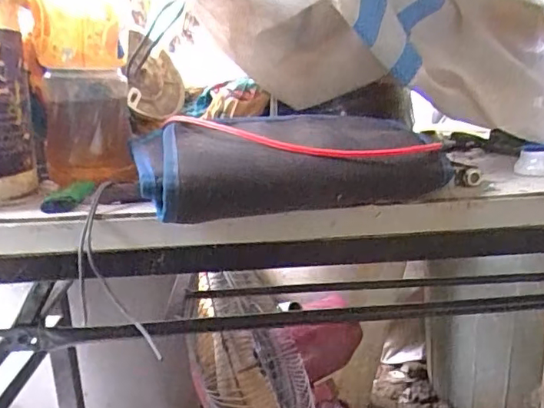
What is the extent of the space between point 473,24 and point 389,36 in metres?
0.133

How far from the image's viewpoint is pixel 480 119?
0.511m

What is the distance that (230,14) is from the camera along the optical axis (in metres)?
0.501

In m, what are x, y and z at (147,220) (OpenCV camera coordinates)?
(-0.094, 0.013, 0.425)

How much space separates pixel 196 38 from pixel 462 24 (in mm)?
261

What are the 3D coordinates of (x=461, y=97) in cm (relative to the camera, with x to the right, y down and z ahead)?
(17.0, -9.5, 49.6)

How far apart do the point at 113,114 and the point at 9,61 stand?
0.090 metres

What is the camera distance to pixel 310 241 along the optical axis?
0.441 metres

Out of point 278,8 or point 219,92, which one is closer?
point 278,8

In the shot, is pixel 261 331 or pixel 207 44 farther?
pixel 261 331

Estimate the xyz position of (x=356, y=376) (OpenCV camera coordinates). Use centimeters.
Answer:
(18.3, 37.4, 117.1)

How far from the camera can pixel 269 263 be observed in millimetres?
455

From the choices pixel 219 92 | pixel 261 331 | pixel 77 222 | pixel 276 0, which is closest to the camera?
pixel 77 222

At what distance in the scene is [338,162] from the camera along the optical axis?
16.11 inches

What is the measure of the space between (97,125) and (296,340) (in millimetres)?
578

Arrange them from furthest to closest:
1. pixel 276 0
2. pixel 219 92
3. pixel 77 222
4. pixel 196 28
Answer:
pixel 219 92 → pixel 196 28 → pixel 276 0 → pixel 77 222

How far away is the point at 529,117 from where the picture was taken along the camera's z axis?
0.521 meters

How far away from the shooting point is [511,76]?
53.9 centimetres

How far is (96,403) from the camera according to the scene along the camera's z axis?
101.7 centimetres

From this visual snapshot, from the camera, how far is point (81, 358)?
94.0 cm

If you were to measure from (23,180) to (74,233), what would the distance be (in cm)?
10.7

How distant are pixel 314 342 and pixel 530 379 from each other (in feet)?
1.756

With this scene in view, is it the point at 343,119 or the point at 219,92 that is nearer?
the point at 343,119
